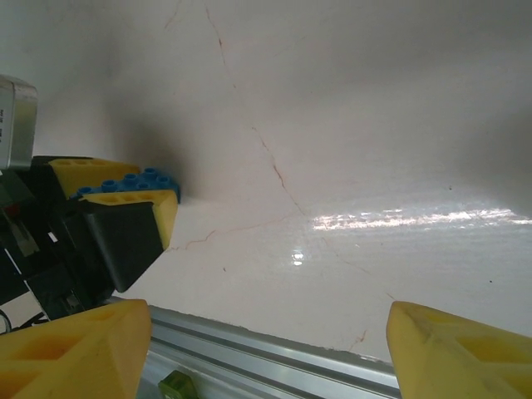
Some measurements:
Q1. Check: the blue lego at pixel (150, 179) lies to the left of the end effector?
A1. yep

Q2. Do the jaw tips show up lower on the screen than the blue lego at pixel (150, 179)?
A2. yep

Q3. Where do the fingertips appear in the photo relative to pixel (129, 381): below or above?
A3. above

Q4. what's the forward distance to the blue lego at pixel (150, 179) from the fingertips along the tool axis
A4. 149 mm

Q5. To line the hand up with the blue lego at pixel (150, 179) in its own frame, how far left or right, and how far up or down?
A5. left: 85 mm / down: 21 mm

